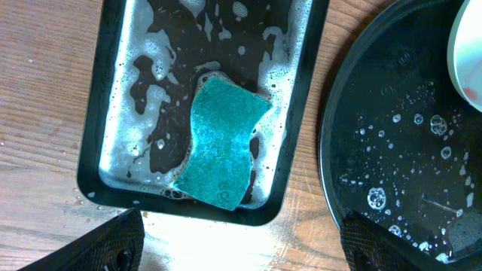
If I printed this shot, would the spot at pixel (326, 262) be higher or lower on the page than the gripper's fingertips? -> In the shot, the spot at pixel (326, 262) appears lower than the gripper's fingertips.
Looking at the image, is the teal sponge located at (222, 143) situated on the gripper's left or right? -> Left, I think.
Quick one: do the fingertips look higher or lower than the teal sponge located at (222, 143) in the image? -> In the image, the fingertips appear lower than the teal sponge located at (222, 143).
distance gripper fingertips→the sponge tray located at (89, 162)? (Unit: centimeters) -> Close to 19.4 centimeters.
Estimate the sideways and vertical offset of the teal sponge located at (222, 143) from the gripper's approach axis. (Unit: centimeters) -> The alignment correction needed for the teal sponge located at (222, 143) in the tool frame is 1.9 centimeters to the left and 3.7 centimeters down.
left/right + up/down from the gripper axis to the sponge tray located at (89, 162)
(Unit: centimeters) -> Shift 14.3 centimeters to the left and 5.0 centimeters down.
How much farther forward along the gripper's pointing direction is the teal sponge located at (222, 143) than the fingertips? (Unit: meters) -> I'd say 0.135 meters.
